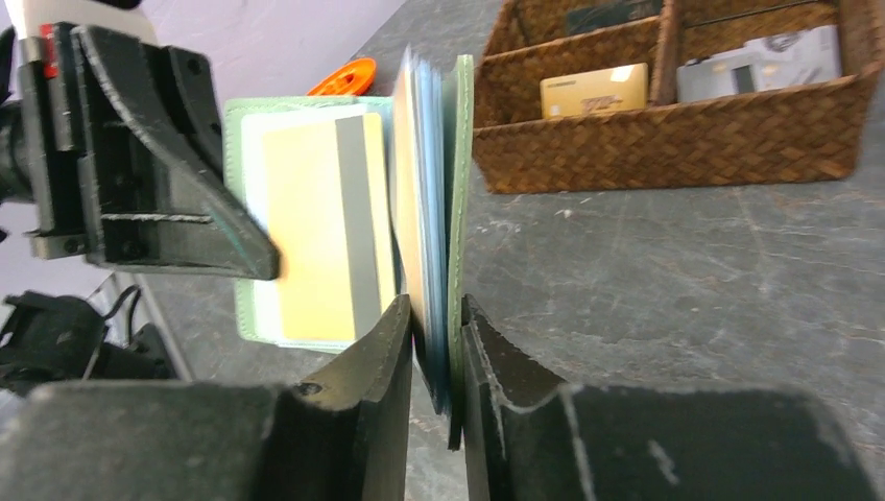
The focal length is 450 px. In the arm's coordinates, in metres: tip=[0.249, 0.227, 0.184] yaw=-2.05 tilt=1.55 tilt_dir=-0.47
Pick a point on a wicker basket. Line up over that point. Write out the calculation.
Wicker basket: pixel (775, 136)
Where the gripper would land: (435, 302)
Error right in the image: about 0.163 m
Error up in the image: about 0.141 m
Image right, in the arm's axes = (cos(yaw), sin(yaw)) = (cos(-2.05), sin(-2.05)) = (-0.461, -0.887)
Image up, in the arm's axes = (-sin(yaw), cos(yaw)) = (0.887, -0.461)
Move = error right * image right + error up * image up = 0.163 * (-0.461, -0.887) + 0.141 * (0.887, -0.461) = (0.050, -0.210) m
Goal = tip + move = (0.249, 0.227) + (0.050, -0.210) = (0.299, 0.017) m
Distance to move = sqrt(0.050^2 + (-0.210)^2) = 0.216 m
Already lined up (within 0.02 m)? 0.216 >= 0.02, so no
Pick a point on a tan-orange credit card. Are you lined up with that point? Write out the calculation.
Tan-orange credit card: pixel (603, 91)
Where the gripper would land: (435, 302)
Error right in the image: about 0.085 m
Error up in the image: about 0.257 m
Image right, in the arm's axes = (cos(yaw), sin(yaw)) = (cos(-2.05), sin(-2.05)) = (-0.461, -0.887)
Image up, in the arm's axes = (-sin(yaw), cos(yaw)) = (0.887, -0.461)
Move = error right * image right + error up * image up = 0.085 * (-0.461, -0.887) + 0.257 * (0.887, -0.461) = (0.189, -0.194) m
Goal = tip + move = (0.249, 0.227) + (0.189, -0.194) = (0.438, 0.033) m
Distance to move = sqrt(0.189^2 + (-0.194)^2) = 0.271 m
Lined up (within 0.02 m)? 0.271 >= 0.02, so no
